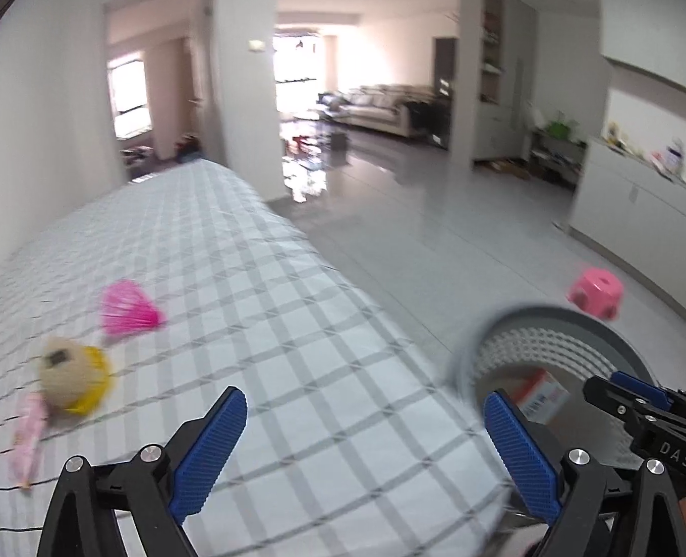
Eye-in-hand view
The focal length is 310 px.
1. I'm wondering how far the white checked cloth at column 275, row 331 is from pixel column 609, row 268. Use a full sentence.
The white checked cloth at column 275, row 331 lies at a distance from pixel column 609, row 268 of about 239.0 centimeters.
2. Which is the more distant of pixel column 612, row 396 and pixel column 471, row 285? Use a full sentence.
Of pixel column 612, row 396 and pixel column 471, row 285, the more remote from the camera is pixel column 471, row 285.
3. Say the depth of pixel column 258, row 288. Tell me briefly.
Pixel column 258, row 288 sits 33.0 centimeters from the camera.
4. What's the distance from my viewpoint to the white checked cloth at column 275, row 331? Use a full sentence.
From the lens, the white checked cloth at column 275, row 331 is about 27.7 centimeters away.
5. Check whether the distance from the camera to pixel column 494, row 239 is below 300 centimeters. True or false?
True.
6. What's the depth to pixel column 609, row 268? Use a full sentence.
Pixel column 609, row 268 lies at roughly 162.1 centimeters from the camera.
